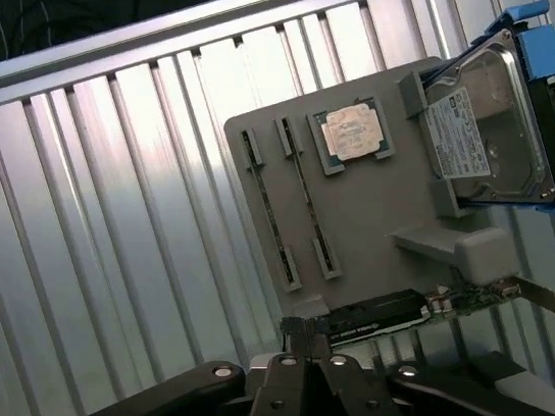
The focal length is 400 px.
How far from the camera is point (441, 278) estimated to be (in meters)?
0.36

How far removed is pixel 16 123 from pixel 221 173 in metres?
0.19

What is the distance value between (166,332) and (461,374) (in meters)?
0.27

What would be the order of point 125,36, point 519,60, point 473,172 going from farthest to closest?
point 125,36, point 473,172, point 519,60

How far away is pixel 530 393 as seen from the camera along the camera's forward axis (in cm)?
29.3

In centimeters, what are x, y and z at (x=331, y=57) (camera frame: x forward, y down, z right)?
(36.6, -13.8, 4.9)

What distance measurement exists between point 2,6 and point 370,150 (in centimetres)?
139.6

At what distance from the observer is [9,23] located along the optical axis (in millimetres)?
1225

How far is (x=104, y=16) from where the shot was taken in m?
1.20

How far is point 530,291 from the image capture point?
0.898ft

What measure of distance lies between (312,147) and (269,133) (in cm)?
4.0

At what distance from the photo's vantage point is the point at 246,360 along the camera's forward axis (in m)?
0.37

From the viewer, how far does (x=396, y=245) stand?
36.2 centimetres

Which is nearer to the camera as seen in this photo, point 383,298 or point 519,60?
point 519,60

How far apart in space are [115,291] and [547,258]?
1.332 feet

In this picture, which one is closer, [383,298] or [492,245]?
[492,245]

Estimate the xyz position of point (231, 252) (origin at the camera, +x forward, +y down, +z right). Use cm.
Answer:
(36.9, 4.1, -4.2)

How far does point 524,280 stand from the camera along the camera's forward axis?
0.28 meters

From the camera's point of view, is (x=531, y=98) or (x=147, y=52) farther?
(x=147, y=52)

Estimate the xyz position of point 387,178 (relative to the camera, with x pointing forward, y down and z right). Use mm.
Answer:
(360, -26, 98)

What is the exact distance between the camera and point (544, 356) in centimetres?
37.8

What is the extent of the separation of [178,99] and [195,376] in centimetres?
31.0

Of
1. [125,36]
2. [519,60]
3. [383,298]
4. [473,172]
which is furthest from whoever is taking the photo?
[125,36]
